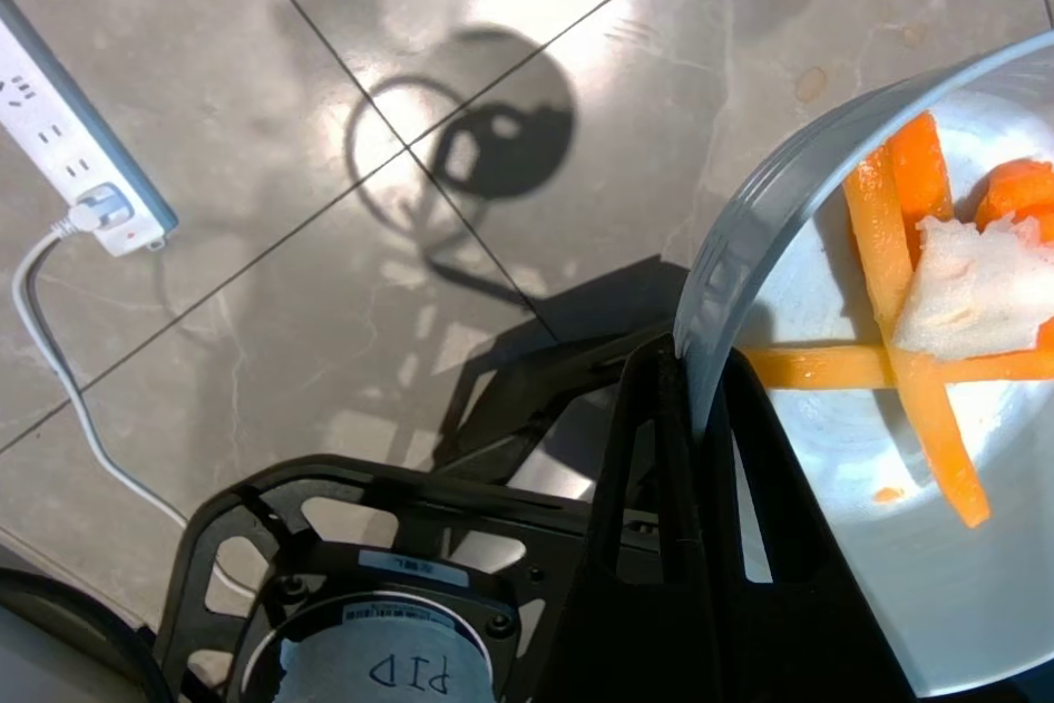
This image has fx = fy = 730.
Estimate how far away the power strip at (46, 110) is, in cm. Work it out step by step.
True span ~ 6.4 cm
Edge pixels: (13, 137), (77, 86)
Span in pixels = sqrt((77 - 13)**2 + (137 - 86)**2) = 82 px
Depth = focal length * true span / span in pixels = 730 * 6.4 / 82 = 57.0 cm
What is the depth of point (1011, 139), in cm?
13.3
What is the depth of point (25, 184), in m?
0.627
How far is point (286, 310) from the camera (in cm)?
72.1
